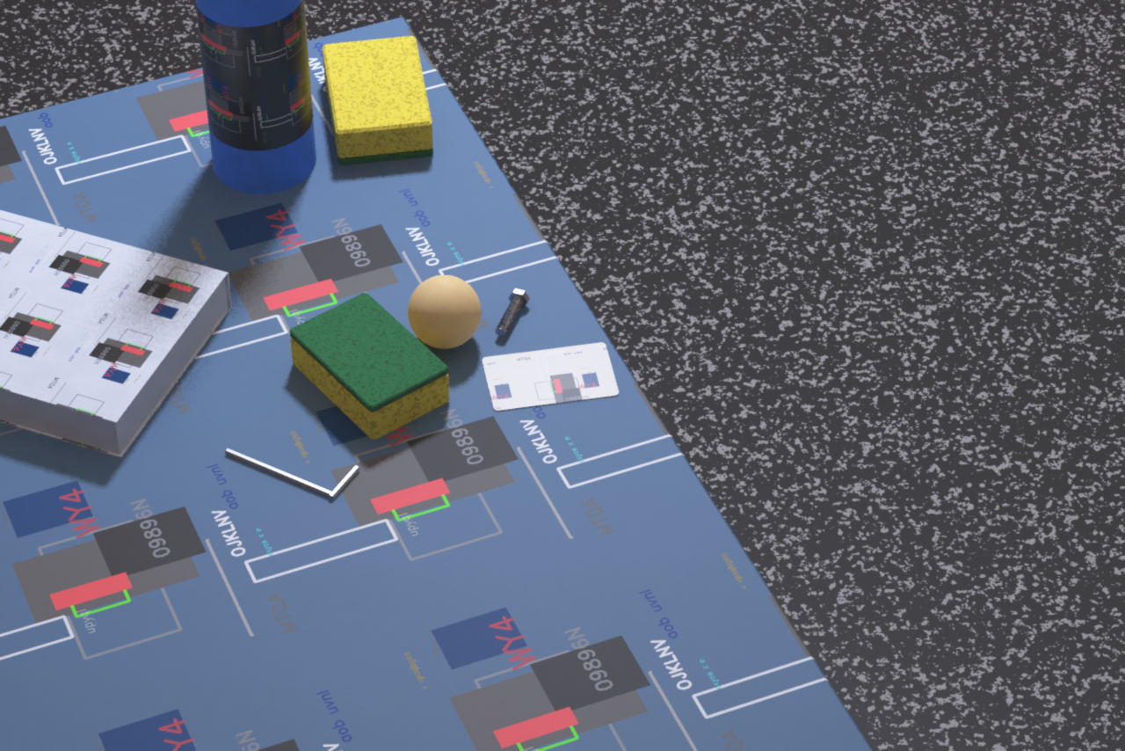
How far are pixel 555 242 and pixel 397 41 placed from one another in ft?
2.888

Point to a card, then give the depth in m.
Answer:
[549,376], 2.237 m

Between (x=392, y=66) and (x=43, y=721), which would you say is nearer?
(x=43, y=721)

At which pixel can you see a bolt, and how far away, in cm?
(511, 310), 227.4 cm

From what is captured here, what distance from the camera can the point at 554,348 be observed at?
225.7 cm

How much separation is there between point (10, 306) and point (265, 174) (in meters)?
0.228

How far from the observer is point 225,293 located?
2.281 m

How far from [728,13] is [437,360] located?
1481 millimetres

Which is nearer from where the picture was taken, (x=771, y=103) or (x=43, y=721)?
(x=43, y=721)

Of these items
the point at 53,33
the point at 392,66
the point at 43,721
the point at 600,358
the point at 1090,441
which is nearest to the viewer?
the point at 43,721

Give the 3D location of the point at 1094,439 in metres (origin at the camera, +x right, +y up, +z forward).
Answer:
(0.503, -0.060, 3.109)

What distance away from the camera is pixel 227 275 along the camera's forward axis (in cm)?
227.1

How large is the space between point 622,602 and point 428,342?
0.865 feet

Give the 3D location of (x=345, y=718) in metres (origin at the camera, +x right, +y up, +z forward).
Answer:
(-0.133, -0.210, 2.014)

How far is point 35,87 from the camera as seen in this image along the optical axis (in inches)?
138.71

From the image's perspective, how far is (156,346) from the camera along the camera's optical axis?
2215mm

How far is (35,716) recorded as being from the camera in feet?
6.620

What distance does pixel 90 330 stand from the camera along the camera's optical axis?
2228 millimetres

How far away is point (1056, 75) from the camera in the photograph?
138.63 inches
